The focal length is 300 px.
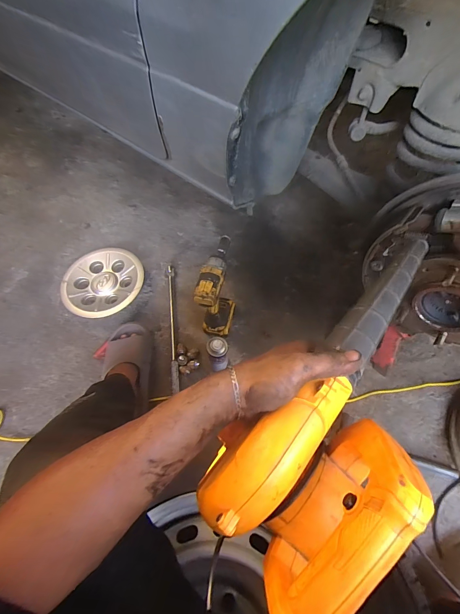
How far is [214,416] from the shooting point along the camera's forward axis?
262mm

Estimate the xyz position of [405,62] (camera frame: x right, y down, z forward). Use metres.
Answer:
(0.298, -0.416, 0.510)

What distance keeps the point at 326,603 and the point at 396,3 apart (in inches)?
29.15

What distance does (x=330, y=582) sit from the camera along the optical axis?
0.646 ft

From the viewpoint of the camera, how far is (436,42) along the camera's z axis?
0.470m

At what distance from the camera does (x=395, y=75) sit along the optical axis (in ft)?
1.743

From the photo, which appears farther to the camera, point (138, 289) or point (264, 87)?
point (138, 289)

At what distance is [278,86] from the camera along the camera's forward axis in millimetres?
491

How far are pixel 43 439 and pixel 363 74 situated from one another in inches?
30.99

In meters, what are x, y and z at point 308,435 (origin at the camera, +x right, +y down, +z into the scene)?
(0.066, 0.108, 0.252)

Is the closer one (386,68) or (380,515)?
(380,515)

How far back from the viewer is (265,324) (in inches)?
35.98

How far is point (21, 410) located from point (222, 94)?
0.887 metres

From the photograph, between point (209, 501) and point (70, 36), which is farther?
point (70, 36)

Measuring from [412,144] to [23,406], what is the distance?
1.103m

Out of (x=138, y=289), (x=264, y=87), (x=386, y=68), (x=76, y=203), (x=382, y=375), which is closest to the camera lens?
(x=264, y=87)

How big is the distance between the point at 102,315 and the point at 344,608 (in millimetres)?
867

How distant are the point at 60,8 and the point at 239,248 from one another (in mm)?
703

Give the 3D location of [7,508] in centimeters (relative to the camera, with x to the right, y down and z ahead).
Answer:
(-16.7, 15.1, 22.5)

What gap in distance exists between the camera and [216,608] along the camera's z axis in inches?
18.83

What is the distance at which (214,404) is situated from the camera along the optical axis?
25.9 centimetres

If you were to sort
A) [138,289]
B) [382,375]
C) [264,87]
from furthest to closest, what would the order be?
[138,289], [382,375], [264,87]

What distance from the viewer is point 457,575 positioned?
577 mm
